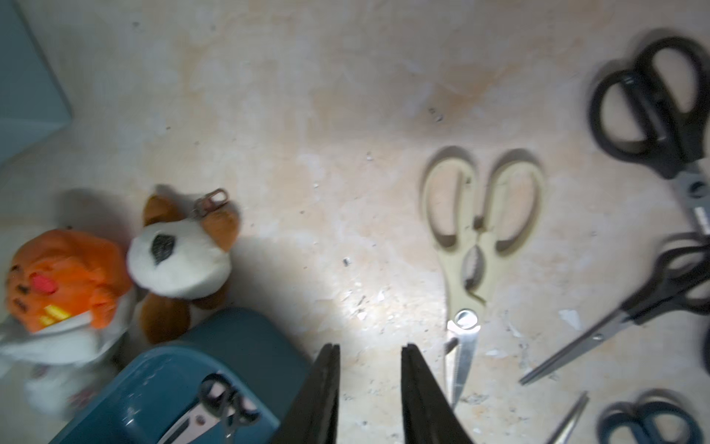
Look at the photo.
Depth-wise, along the approach, the scissors at (x=469, y=299) lies in front of the fingers by 3.3 in.
Compared with the fingertips, the scissors at (x=469, y=299) sits off to the side by 3.3 in to the right.
The along-axis distance from the fingertips to the orange pumpkin plush at (x=67, y=276) works out to 2.9 in.
With respect to the gripper tips, the lateral displacement of the orange pumpkin plush at (x=67, y=276) is 8.1 in to the left.
